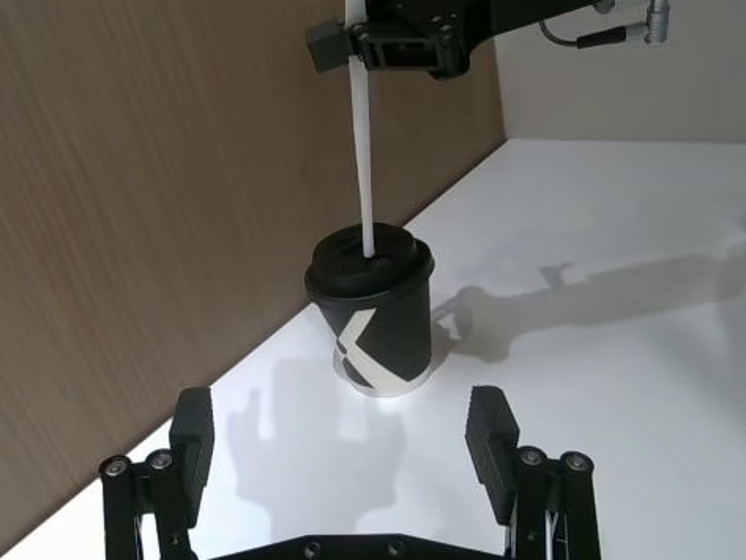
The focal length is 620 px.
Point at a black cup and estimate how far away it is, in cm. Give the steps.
Location: (371, 300)
Opposite edges: (318, 308), (429, 310)
Span in the image = √((429 − 318)² + (310 − 308)²) = 111 px
Actual span ≈ 7.8 cm
Depth = focal length × actual span ÷ span in the image = 620 × 7.8 ÷ 111 = 43.6 cm
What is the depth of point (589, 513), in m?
0.141
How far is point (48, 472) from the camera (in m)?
0.429
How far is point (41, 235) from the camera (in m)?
0.400
